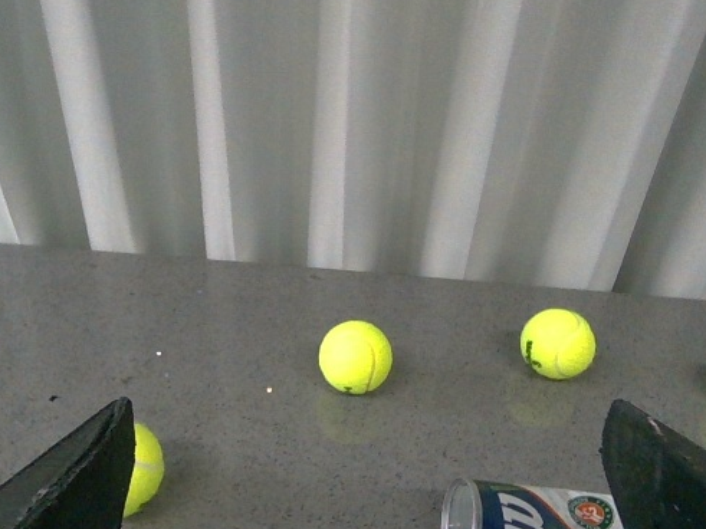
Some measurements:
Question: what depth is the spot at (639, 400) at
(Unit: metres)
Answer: 0.575 m

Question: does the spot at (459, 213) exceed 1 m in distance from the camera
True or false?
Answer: false

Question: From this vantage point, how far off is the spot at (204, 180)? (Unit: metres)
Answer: 0.722 m

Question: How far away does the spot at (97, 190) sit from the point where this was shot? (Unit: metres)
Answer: 0.732 m

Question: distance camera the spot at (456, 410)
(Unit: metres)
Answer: 0.537 m

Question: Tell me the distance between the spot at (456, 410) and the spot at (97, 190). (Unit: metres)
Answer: 0.526 m

